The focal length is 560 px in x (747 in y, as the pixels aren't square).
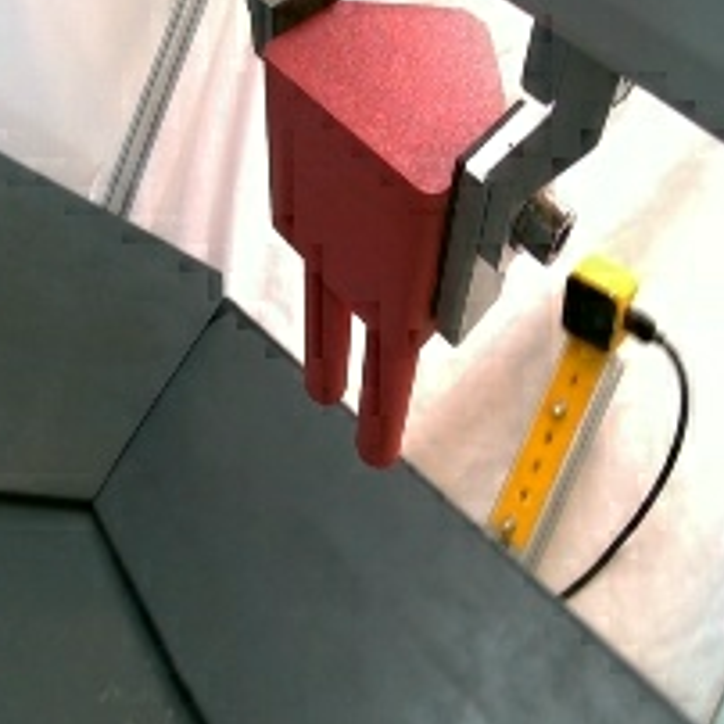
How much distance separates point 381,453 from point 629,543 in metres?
0.335

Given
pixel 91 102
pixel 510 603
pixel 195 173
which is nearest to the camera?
pixel 510 603

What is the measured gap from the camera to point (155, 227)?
0.887 meters

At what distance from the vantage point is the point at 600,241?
504 mm

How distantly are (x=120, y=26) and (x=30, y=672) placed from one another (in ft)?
2.834

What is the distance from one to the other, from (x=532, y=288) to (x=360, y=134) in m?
0.429

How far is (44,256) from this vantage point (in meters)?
0.451

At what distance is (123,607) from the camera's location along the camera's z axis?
0.393 meters

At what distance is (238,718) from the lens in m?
0.340

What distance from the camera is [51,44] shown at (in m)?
0.864

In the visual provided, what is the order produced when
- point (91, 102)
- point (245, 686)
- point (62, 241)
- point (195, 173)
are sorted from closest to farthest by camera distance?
point (245, 686), point (62, 241), point (195, 173), point (91, 102)

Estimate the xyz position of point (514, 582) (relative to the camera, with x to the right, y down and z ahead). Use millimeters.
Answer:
(102, 110, 383)

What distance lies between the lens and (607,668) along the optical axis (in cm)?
34.6

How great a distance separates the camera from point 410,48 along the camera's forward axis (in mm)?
145

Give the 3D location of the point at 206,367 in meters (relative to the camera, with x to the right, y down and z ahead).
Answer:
(-0.152, 0.004, 0.542)

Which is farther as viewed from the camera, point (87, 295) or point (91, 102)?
point (91, 102)

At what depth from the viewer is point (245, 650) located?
1.200ft

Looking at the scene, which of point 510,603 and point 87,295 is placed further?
point 87,295

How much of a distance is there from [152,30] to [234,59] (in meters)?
0.218

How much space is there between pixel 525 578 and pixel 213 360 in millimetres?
323

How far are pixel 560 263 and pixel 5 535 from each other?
1.568ft

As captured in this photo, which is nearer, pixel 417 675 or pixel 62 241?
pixel 417 675

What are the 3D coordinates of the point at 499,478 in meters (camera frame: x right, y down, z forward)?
(0.124, 0.078, 0.512)
